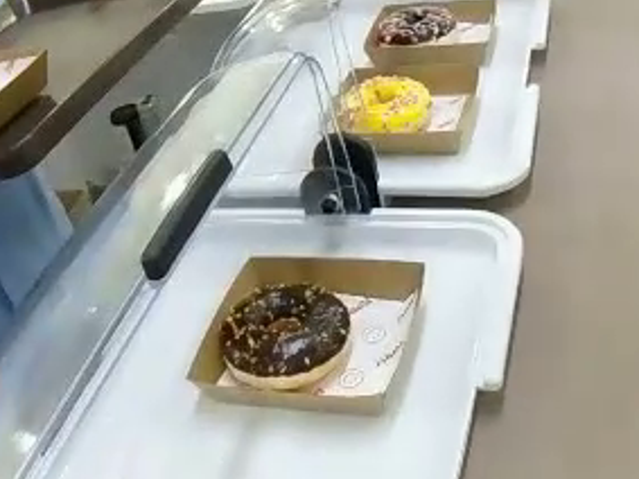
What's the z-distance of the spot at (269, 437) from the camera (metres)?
0.525 metres
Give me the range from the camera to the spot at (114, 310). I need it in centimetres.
36.3 centimetres
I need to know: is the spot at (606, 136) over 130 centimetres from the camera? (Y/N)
N
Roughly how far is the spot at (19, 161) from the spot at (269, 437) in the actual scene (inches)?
10.0 inches
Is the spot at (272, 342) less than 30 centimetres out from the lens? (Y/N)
N
